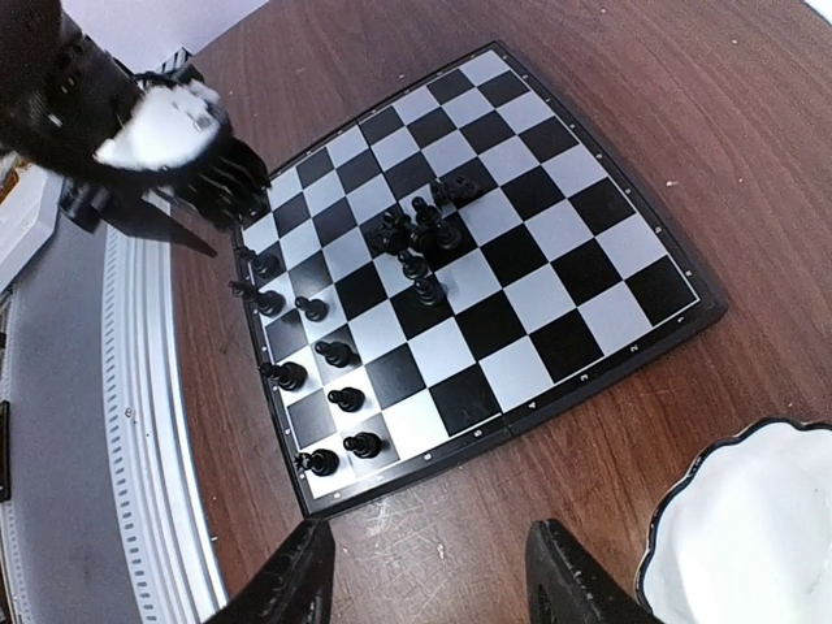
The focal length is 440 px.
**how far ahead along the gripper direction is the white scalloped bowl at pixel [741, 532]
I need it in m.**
0.043 m.

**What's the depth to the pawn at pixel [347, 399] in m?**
0.259 m.

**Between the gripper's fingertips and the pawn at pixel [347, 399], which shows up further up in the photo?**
The pawn at pixel [347, 399].

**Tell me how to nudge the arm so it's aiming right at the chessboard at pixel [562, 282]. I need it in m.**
0.077 m to the right; 0.003 m up.

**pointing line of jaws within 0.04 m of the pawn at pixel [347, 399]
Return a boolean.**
False

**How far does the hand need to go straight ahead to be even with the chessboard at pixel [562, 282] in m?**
0.166 m.

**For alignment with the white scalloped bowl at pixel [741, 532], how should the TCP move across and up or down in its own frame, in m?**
0.162 m to the right; 0.084 m down.

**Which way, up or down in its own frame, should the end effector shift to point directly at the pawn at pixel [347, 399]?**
Down.

